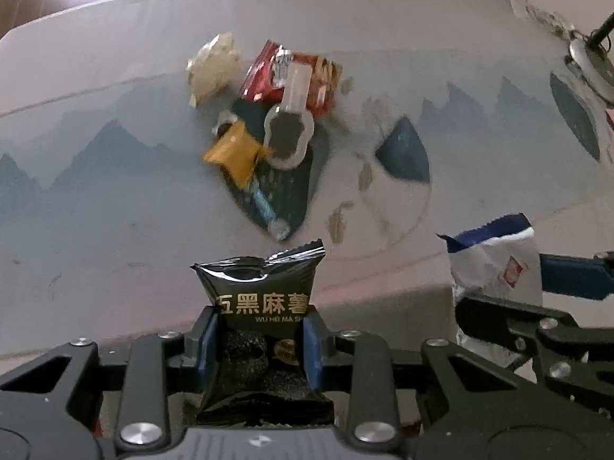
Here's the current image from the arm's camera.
(1) Depth reading at the black mochi snack packet at column 261, row 292? Round it.
Solution: It's about 6 inches away.
(2) In the actual world, the black mochi snack packet at column 261, row 292 is how far from the red packet at column 265, row 75? Round it.
Solution: About 14 inches, straight-line.
(3) Please estimate how far the pale bag at column 213, row 66 lies from the table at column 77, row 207. Round it.
Solution: It comes to 8 inches.
(4) i wonder if the pale bag is wider than 1 inch
Solution: yep
